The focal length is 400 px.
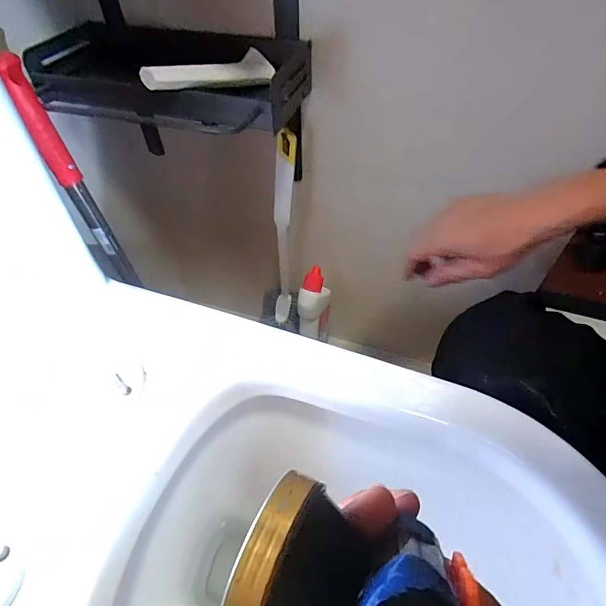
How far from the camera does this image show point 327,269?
734mm

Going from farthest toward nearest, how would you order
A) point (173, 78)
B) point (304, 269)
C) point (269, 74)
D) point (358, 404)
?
point (304, 269) → point (269, 74) → point (173, 78) → point (358, 404)

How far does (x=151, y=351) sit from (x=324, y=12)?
0.496 m

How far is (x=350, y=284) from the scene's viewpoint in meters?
0.752

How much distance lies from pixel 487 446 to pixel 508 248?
179 mm

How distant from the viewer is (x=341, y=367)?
1.184 feet

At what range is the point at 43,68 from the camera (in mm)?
462

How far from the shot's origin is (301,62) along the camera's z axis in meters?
0.459

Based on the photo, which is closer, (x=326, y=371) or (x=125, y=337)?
(x=326, y=371)

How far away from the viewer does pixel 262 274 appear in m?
0.810

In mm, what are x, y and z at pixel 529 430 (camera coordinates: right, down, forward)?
(185, 104, 324)

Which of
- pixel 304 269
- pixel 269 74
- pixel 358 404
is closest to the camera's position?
pixel 358 404

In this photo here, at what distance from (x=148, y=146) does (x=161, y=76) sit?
0.833ft

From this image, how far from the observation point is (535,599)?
1.137ft

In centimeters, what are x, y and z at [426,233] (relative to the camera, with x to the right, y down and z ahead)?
(12.3, -6.9, 39.8)

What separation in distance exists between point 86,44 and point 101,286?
0.306 metres

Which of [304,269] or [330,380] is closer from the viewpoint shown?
[330,380]

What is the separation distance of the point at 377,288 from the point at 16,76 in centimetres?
58.8

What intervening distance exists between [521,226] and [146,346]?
0.375 metres

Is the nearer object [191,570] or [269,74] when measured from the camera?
[191,570]

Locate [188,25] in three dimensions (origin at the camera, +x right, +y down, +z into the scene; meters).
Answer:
(-0.145, -0.350, 0.502)

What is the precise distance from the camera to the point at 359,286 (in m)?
0.752

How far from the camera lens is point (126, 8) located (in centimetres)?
49.4
